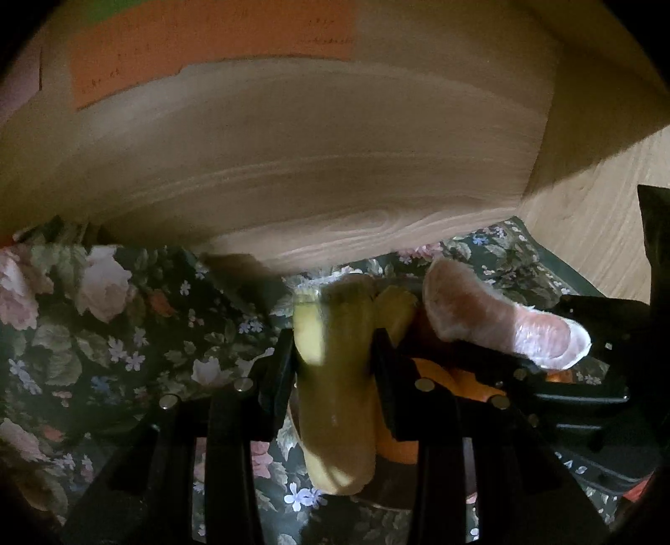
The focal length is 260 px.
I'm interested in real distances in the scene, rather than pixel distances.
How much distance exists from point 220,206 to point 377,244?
162 mm

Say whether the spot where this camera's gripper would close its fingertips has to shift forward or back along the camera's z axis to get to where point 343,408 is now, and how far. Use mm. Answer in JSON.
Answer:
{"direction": "back", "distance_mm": 32}

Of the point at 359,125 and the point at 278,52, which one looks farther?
the point at 359,125

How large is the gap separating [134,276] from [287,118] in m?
0.146

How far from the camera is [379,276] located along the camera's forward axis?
0.838ft

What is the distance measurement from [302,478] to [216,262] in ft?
0.603

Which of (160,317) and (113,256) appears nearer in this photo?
(113,256)

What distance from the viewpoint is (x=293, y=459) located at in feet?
0.435

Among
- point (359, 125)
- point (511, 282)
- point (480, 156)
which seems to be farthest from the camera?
point (511, 282)

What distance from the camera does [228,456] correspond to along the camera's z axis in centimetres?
4.7

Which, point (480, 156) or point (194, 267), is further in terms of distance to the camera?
point (480, 156)

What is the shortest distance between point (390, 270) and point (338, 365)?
180 millimetres

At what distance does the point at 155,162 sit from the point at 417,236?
0.890 feet

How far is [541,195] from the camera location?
28.7cm

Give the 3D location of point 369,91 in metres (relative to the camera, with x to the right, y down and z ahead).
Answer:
(0.026, -0.135, 0.160)

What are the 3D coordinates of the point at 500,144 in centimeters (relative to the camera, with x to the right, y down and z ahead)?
(20.2, -15.3, 23.9)

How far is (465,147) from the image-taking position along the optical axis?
0.227 metres

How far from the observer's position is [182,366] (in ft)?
0.525

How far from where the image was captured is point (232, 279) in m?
0.222

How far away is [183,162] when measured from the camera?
5.73 inches

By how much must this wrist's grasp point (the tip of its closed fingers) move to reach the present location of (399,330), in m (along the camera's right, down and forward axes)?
(0.044, 0.006, 0.039)

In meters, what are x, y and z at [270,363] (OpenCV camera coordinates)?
(-0.024, 0.035, 0.090)

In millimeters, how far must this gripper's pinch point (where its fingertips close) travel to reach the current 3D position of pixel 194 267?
109

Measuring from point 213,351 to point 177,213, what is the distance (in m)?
0.115

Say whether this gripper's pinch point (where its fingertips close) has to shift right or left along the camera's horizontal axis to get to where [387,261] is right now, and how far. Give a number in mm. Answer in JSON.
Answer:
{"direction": "right", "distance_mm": 57}

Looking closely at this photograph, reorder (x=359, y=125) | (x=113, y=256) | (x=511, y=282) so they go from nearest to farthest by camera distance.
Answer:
(x=113, y=256) → (x=359, y=125) → (x=511, y=282)

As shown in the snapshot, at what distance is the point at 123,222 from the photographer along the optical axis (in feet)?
0.487
